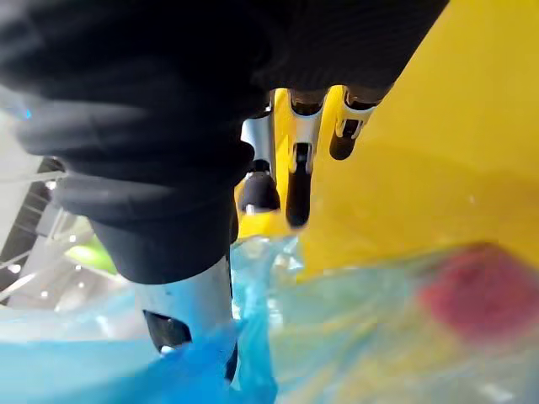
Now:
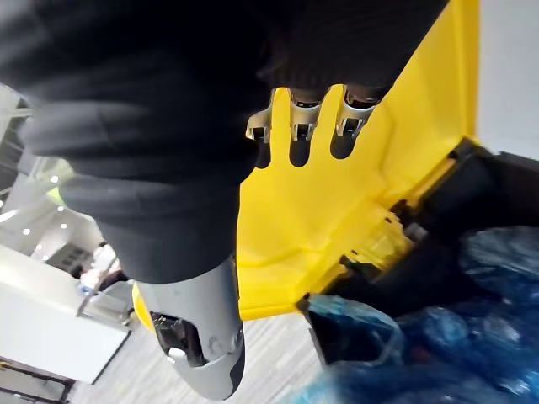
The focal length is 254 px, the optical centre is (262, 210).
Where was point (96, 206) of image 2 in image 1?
on the gripper
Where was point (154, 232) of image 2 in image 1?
on the gripper
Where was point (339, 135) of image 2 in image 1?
on the gripper
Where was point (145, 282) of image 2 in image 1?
on the gripper
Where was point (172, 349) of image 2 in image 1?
on the gripper
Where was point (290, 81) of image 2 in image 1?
on the gripper
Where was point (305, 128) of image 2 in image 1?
on the gripper
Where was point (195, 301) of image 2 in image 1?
on the gripper
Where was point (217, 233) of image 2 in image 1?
on the gripper
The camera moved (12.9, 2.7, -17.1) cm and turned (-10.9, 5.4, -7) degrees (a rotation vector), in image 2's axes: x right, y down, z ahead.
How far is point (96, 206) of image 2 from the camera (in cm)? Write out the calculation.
Match in image 1: it moves with the camera, so can't triangulate
Estimated depth ≈ 5.1 cm
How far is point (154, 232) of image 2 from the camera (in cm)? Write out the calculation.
Match in image 1: it moves with the camera, so can't triangulate
Estimated depth ≈ 5.4 cm
